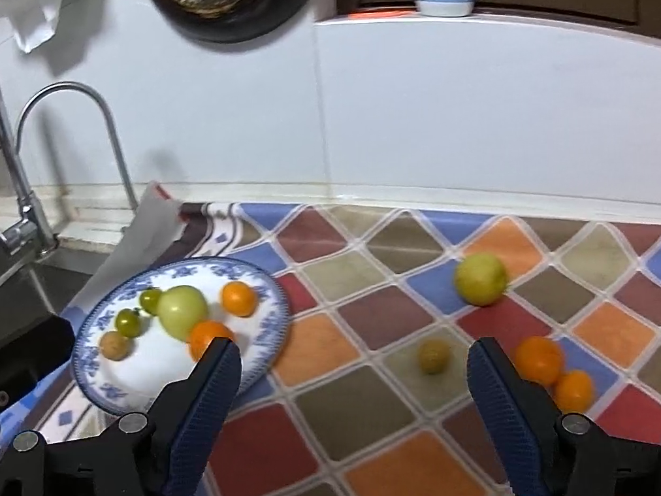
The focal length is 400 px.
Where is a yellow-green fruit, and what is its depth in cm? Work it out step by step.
Position in the image: (480, 277)
Edges: (462, 297), (500, 260)
Size in pixels = √((500 - 462)² + (297 - 260)²) = 53 px
Actual size ≈ 4.7 cm
Depth = focal length × actual size / size in pixels = 400 × 4.7 / 53 = 35.5 cm
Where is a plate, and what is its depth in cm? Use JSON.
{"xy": [125, 386], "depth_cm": 28.1}
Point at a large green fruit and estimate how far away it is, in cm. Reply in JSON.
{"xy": [183, 306], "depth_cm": 31.4}
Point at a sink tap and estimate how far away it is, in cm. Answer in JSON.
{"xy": [30, 227], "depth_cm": 49.0}
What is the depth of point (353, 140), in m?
0.431
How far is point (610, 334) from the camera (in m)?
0.301
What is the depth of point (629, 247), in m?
0.367
